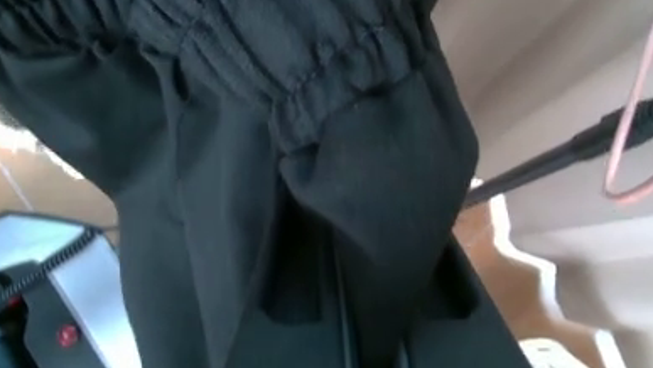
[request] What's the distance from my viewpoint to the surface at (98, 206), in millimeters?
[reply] It's 1117 millimeters away.
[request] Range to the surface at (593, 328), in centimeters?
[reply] I'd estimate 116.5 centimeters.
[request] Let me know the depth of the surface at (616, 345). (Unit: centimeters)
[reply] Approximately 115.7 centimeters.
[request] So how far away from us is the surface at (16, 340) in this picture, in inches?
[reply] Approximately 33.9 inches.
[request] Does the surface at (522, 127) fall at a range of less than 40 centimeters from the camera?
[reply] nope
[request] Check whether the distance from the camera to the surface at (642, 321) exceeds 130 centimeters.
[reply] nope
